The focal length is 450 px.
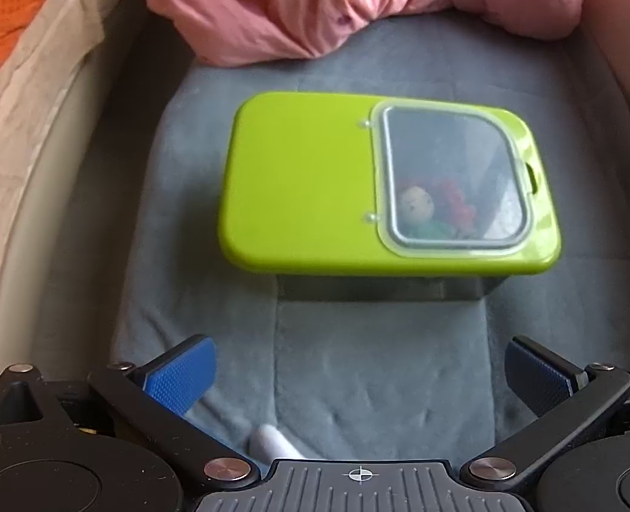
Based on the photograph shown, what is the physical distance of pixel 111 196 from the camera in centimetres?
99.9

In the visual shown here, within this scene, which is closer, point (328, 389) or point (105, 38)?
point (328, 389)

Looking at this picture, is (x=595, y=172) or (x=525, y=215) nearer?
(x=525, y=215)

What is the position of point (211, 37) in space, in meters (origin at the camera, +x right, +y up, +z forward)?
(-0.187, 0.373, 0.707)

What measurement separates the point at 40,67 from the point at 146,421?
2.953ft

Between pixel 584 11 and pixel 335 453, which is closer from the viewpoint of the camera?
pixel 335 453

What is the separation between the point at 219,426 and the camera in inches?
19.62

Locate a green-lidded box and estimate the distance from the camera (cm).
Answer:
[298, 187], 47.9 cm

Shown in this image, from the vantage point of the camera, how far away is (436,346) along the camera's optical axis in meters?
0.562

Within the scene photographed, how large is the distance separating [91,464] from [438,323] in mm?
551

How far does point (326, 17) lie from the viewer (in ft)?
2.151

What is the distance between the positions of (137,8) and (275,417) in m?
1.202

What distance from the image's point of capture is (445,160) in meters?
0.503

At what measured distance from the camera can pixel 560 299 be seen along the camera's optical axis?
1.877 ft

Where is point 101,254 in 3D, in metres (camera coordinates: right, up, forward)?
(-0.480, -0.002, 0.941)

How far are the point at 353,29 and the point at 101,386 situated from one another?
0.732 metres

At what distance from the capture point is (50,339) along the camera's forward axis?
85.0cm

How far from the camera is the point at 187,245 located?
59.7cm
